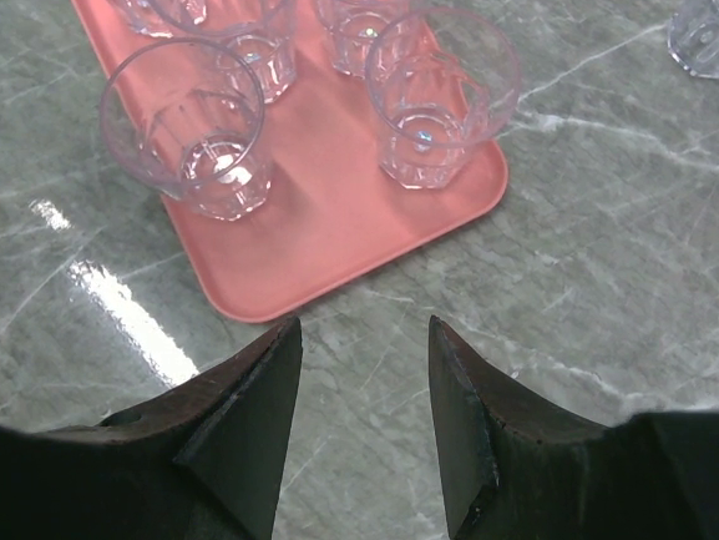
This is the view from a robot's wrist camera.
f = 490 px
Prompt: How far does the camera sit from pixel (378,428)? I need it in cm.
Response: 31.3 centimetres

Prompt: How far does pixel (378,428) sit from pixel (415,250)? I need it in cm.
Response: 12.0 centimetres

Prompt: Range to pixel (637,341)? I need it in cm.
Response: 32.5 centimetres

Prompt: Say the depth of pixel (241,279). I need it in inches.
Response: 12.9 inches

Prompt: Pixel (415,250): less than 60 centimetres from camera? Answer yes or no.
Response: Yes

